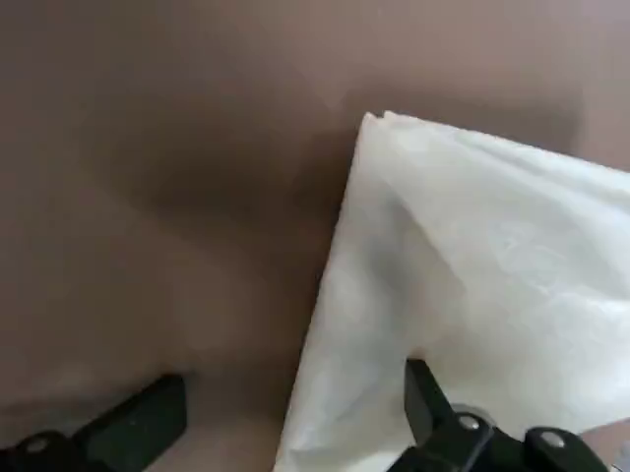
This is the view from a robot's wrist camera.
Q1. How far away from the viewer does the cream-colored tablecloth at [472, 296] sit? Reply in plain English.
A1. In this image, the depth of the cream-colored tablecloth at [472, 296] is roughly 157 millimeters.

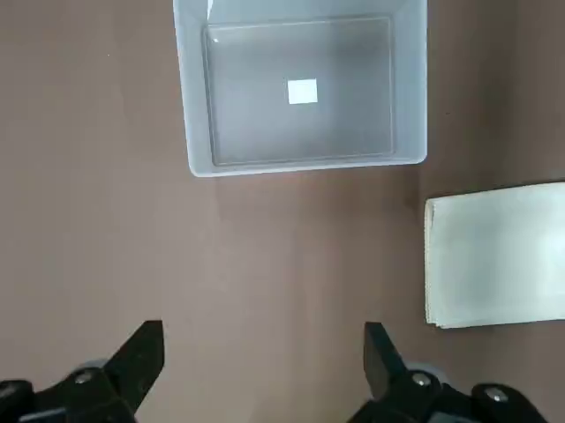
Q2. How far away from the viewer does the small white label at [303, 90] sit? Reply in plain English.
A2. In this image, the depth of the small white label at [303, 90] is roughly 542 millimeters.

